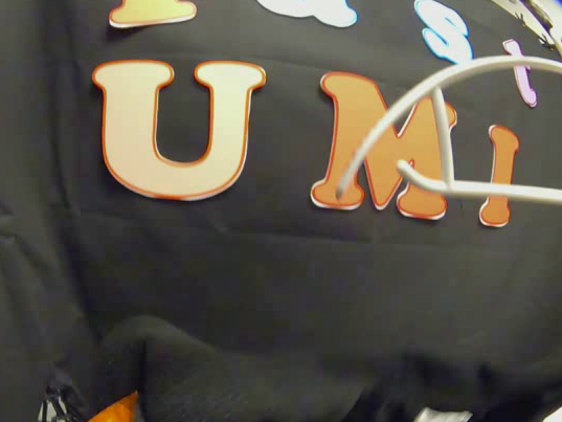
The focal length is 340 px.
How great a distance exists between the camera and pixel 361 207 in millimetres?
711

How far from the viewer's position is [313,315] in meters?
0.764

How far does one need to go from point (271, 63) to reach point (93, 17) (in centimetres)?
39.0

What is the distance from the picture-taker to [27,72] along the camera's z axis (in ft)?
1.649

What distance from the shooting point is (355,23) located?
0.656m

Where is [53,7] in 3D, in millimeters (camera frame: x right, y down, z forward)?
(-434, -554, 499)

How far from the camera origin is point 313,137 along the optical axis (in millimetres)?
660

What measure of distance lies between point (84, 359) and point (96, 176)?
56.4 centimetres

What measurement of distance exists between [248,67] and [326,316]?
63.9cm

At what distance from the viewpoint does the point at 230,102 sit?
0.621 m

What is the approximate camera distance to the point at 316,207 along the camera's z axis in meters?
0.694

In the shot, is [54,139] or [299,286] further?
[299,286]

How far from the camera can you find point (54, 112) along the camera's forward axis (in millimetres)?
558

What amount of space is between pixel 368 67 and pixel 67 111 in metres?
0.652

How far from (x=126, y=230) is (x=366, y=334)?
649 mm

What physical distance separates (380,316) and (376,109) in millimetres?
528

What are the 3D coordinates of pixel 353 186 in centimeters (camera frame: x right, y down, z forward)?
(15.3, -5.7, 68.8)

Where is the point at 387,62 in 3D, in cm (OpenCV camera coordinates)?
(27.3, -36.9, 66.7)

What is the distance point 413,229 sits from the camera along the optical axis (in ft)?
2.392
